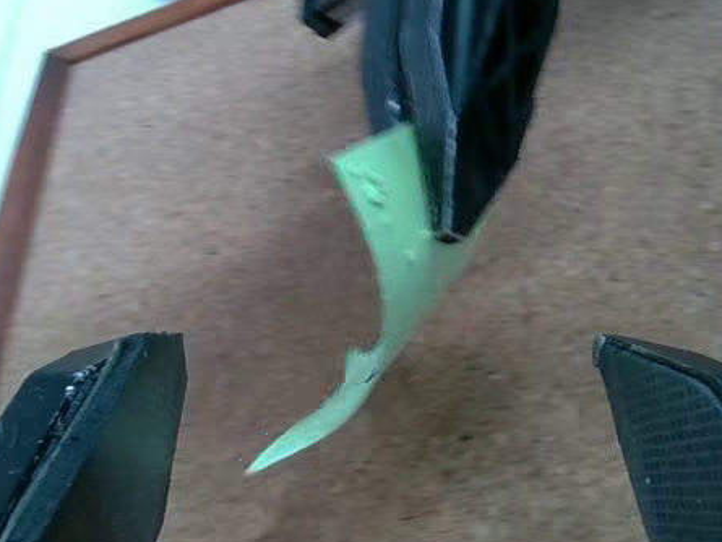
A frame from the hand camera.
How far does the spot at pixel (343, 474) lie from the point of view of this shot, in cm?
14.2
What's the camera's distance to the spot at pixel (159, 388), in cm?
8.8
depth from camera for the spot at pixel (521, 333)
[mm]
152
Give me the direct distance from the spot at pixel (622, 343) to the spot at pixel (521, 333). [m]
0.055
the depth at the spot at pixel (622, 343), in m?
0.098
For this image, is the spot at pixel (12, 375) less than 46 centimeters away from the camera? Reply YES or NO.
YES.
